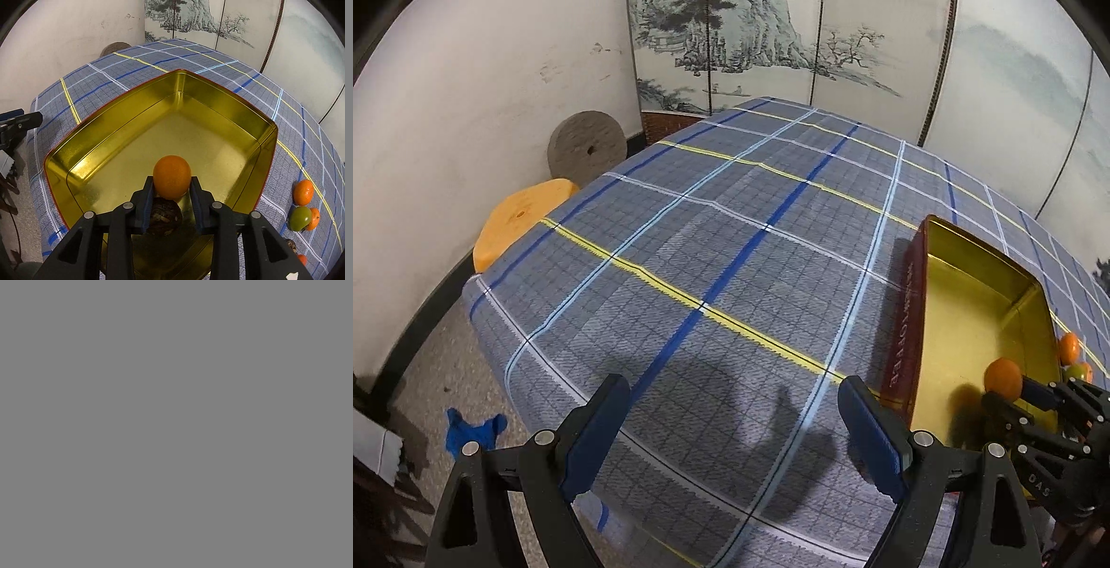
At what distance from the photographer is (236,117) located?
0.182 metres

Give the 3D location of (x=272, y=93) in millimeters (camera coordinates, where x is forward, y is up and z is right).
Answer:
(283, 155, 297)

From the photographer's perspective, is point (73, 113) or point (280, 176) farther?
point (73, 113)

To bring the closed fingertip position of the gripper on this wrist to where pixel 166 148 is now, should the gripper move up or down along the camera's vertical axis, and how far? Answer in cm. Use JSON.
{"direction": "up", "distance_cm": 3.4}

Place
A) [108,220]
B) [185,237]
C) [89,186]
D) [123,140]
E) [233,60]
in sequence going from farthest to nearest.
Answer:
[233,60]
[123,140]
[89,186]
[185,237]
[108,220]

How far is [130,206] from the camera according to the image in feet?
0.226

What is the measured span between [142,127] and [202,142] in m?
0.084

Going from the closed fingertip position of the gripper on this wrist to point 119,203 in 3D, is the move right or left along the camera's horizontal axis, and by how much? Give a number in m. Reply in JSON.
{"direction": "left", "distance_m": 0.056}

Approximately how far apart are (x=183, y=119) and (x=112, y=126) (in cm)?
10.1

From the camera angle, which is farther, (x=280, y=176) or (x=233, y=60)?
(x=233, y=60)

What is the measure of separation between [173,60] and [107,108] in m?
0.284

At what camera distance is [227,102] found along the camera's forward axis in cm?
17.6

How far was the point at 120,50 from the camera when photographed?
1.273 ft

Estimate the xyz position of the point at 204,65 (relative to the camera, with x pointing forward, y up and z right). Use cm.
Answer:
(32.0, 23.2, 9.4)

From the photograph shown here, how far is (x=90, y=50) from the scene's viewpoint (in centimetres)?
97.4

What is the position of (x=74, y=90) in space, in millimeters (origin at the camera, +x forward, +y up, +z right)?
(241, 139, -238)

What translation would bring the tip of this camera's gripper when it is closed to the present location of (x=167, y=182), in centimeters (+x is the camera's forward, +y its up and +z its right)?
(-3.6, 1.0, -0.4)

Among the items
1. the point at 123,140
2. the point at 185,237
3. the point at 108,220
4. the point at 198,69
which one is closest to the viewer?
the point at 108,220

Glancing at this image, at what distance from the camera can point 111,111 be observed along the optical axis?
14.5 centimetres

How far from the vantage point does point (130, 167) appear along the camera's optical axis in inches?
5.83

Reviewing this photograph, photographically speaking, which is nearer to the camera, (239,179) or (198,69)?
(239,179)

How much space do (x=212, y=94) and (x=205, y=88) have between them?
0.014 meters

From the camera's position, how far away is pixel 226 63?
1.151 feet

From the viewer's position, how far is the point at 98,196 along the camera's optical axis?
126 millimetres

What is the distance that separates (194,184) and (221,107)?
0.468ft

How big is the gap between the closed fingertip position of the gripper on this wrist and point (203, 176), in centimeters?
4.0

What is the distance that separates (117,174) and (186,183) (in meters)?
0.086
